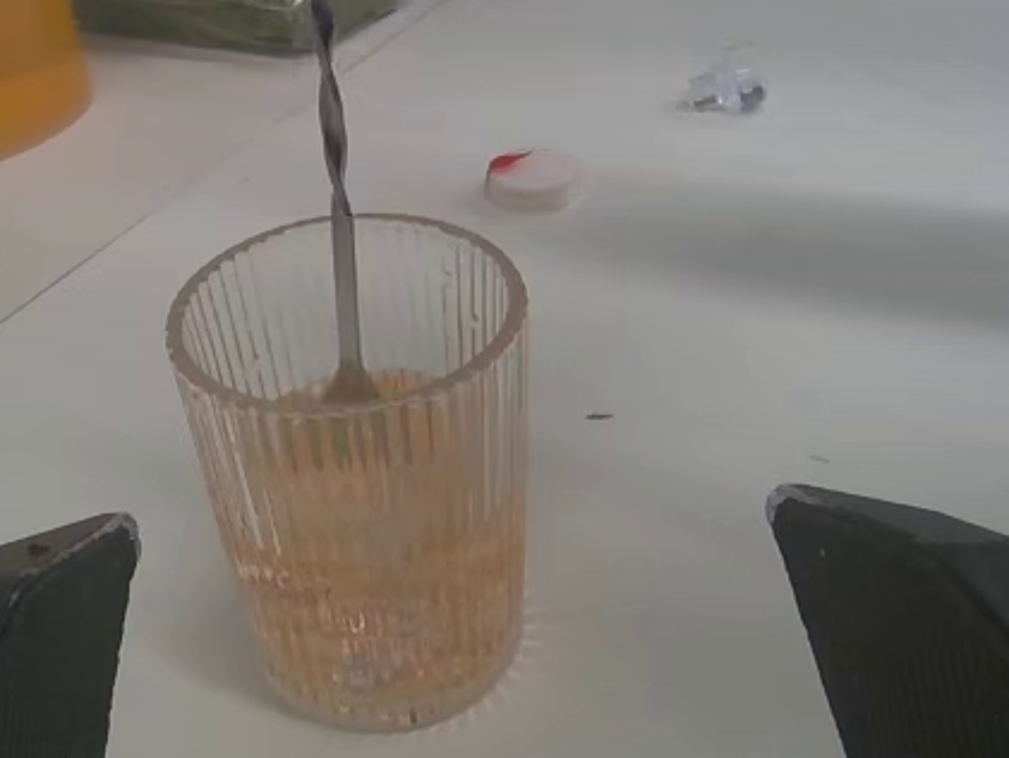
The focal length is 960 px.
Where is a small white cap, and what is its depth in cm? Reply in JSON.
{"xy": [526, 181], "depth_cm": 38.4}
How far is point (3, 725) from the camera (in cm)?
6.9
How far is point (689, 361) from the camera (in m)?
0.30
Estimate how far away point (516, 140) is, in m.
0.43
